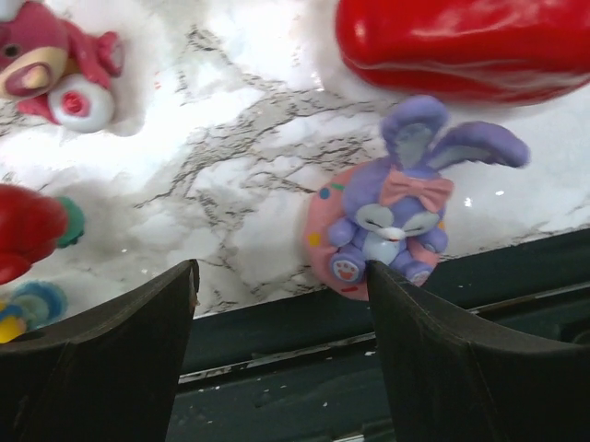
find the forward offset of the red bell pepper from the fingertips along the tool axis
=> It's 2.1 cm.
Robot, is the purple-pink bunny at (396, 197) under 10 cm from your finger tips? (yes/no)
=> Yes
For alignment with the red bell pepper, what lateral step should the arm take?
=> Roughly 6.6 cm right.
